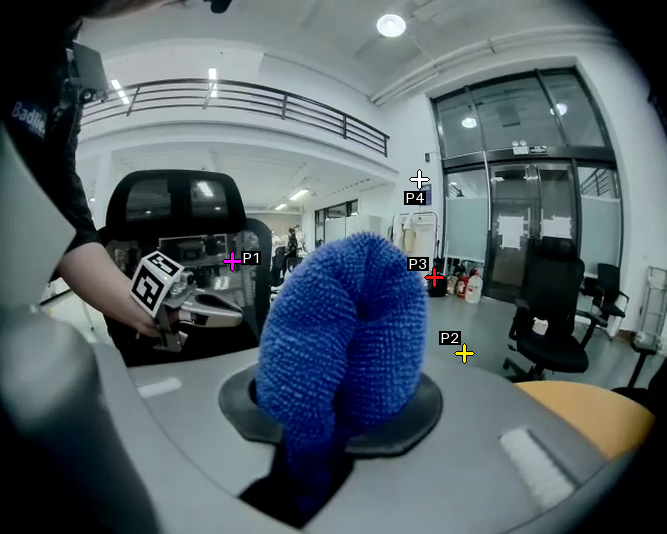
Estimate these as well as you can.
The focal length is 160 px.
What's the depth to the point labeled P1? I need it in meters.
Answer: Maybe 0.41 meters.
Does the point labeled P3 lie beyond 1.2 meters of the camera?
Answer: Yes
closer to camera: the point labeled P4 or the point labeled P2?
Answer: The point labeled P2, I think.
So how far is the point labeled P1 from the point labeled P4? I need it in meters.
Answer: 3.66 meters or so.
